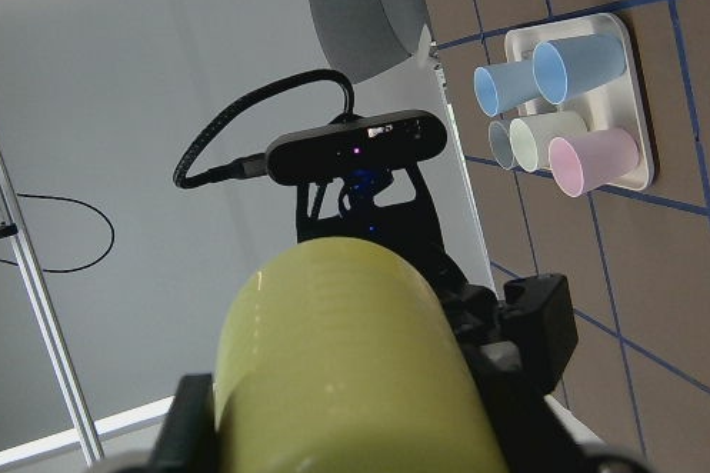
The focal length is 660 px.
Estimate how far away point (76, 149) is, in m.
2.220
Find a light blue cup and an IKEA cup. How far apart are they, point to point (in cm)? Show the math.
Light blue cup: pixel (503, 86), depth ≈ 96.3 cm
IKEA cup: pixel (532, 132), depth ≈ 90.4 cm
Gap across the image ≈ 7.2 cm
Depth gap = 96.3 - 90.4 = 5.9 cm
Total distance = √(gap across the image² + depth gap²) = √(7.2² + 5.9²) = 9.3 cm
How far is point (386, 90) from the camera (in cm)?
215.3
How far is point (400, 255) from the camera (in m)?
0.300
